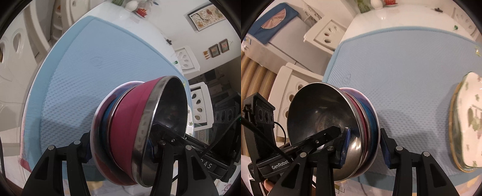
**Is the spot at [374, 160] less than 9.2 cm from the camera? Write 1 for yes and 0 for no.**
0

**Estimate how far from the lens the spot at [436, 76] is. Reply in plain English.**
The camera is separated from the spot at [436, 76] by 16.0 cm.

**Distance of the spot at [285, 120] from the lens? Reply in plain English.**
The spot at [285, 120] lies at roughly 27.9 cm from the camera.

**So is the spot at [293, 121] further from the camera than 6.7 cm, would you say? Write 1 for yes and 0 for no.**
1

